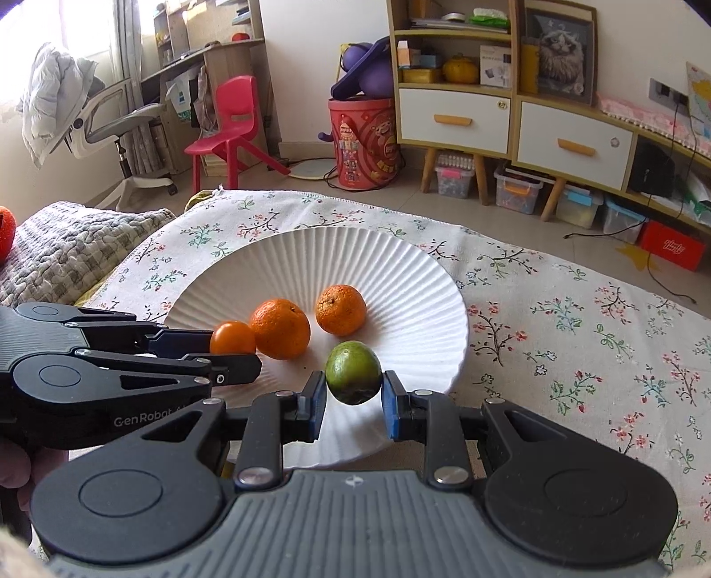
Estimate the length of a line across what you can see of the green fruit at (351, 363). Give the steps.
Real span ≈ 2.8 cm
Opposite edges: (346, 341), (360, 403)
Span in pixels = sqrt((360 - 346)^2 + (403 - 341)^2) = 64 px
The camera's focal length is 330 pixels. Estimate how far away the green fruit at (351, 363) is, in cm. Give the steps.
Distance from the camera = focal length * real span / span in pixels = 330 * 2.8 / 64 = 14.4 cm
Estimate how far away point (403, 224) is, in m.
0.35
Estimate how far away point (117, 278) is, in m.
0.33
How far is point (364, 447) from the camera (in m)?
0.14
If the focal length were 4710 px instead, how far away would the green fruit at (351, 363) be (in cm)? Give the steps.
Distance from the camera = focal length * real span / span in pixels = 4710 * 2.8 / 64 = 206.1 cm
